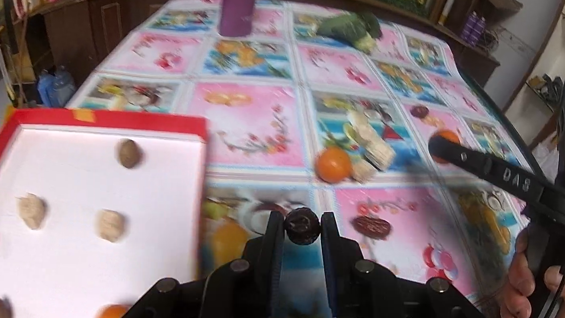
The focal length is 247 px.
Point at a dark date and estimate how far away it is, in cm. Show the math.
Position in the image: (303, 225)
Opposite edges: (295, 208), (309, 244)
Span in the image = sqrt((309 - 295)**2 + (244 - 208)**2) = 39 px
True span ~ 2.0 cm
Depth = focal length * true span / span in the image = 247 * 2.0 / 39 = 12.7 cm
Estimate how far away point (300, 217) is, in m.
0.117
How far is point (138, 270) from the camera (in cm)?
12.4
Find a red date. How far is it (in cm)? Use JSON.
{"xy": [372, 227], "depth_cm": 19.5}
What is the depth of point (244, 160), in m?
0.216
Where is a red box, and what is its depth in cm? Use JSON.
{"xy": [104, 119], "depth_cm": 17.5}
